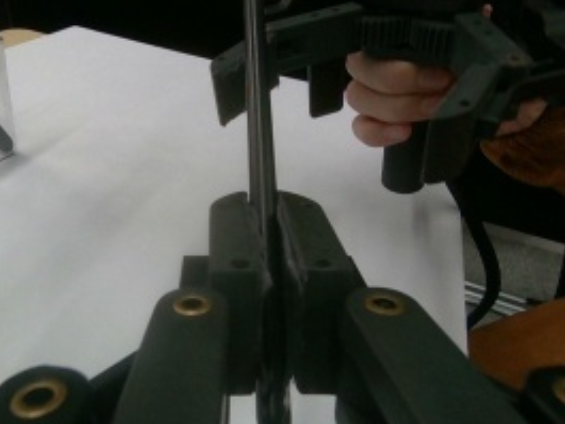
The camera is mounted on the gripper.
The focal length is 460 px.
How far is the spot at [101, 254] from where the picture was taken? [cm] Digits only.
25.8
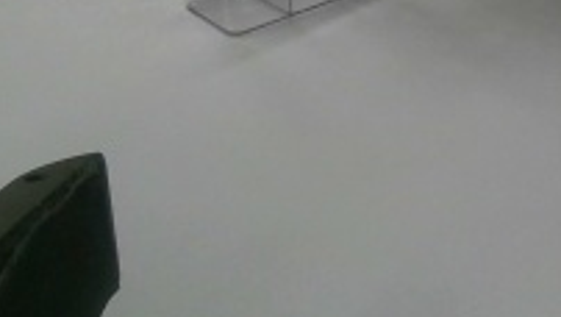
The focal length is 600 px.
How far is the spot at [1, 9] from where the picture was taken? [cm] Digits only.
39.1
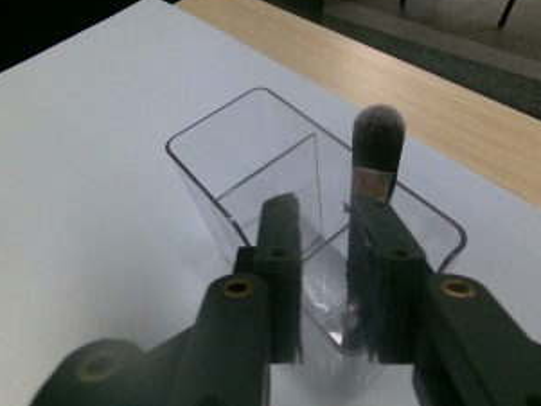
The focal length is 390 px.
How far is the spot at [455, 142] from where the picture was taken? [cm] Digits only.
32.0
